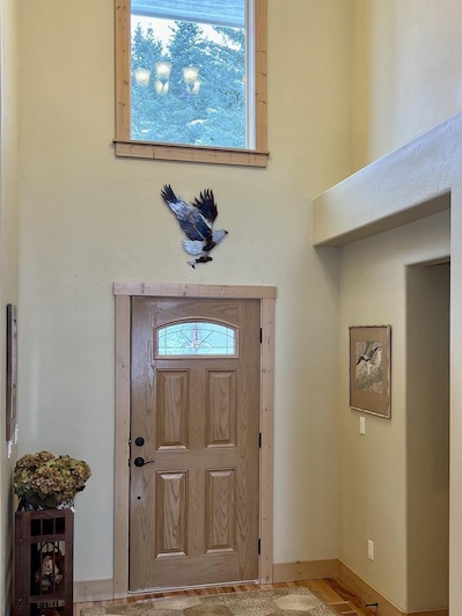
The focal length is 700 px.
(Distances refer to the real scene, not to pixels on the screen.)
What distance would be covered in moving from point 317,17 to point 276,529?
12.6ft

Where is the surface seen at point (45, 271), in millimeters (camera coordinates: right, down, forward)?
(-1227, -237, 4770)

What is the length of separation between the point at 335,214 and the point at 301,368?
3.84ft

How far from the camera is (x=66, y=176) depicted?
4848mm

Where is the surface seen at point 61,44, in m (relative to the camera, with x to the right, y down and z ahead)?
(-1.13, -1.76, 4.88)

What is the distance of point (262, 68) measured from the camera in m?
5.21

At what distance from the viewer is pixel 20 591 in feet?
12.0

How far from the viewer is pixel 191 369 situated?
16.4 feet

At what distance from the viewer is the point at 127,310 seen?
15.9 feet

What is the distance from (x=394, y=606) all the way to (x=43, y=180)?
11.7ft

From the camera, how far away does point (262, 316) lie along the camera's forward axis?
5106mm

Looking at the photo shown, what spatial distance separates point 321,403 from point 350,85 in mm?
2440

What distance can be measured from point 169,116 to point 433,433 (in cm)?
289

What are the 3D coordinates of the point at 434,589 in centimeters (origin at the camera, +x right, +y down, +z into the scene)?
(123, 170, 404)

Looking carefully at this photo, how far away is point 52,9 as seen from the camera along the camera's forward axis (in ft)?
16.0

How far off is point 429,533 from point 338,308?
1824mm

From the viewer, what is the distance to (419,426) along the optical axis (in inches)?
161

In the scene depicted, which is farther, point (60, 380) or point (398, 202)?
point (60, 380)

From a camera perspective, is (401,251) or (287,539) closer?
(401,251)

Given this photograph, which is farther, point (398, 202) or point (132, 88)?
point (132, 88)

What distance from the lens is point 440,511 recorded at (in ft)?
13.5
